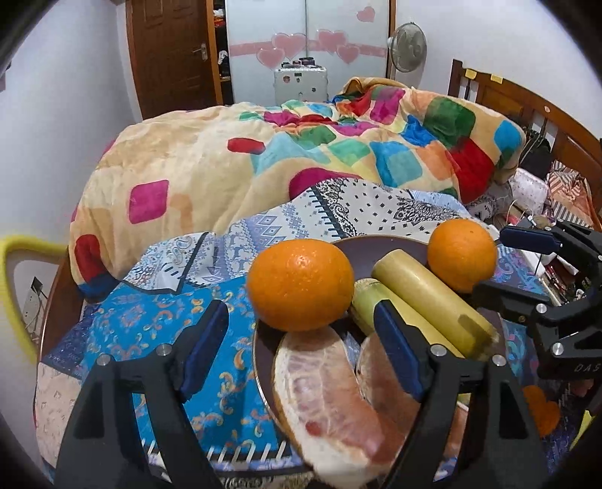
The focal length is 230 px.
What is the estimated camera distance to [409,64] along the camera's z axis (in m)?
1.150

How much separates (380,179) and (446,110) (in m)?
0.351

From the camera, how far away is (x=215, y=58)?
1.224m

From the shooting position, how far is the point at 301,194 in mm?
329

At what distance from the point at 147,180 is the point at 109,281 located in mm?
242

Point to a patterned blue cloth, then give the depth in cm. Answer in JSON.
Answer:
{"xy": [158, 331], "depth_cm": 15.9}

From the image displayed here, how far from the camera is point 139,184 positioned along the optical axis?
0.363 m

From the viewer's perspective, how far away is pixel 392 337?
8.6 centimetres

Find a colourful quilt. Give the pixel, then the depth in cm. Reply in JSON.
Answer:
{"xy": [301, 151], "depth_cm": 40.2}

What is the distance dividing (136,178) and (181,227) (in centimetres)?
18.3

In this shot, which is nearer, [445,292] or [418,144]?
[445,292]

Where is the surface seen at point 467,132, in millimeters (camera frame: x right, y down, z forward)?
(426, -284, 431)

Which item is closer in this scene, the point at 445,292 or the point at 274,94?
the point at 445,292

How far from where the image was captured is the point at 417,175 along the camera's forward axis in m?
0.425

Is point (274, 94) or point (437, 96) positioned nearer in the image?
point (437, 96)

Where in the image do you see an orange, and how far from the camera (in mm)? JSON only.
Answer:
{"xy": [300, 285], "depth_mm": 118}

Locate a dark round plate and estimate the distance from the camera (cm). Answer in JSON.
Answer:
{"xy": [388, 245], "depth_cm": 20.2}

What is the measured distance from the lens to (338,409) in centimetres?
9.7

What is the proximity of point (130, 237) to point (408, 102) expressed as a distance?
31.60 inches

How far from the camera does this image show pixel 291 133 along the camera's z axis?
56.3cm

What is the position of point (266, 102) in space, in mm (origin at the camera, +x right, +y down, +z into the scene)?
(-284, -1113, 1583)
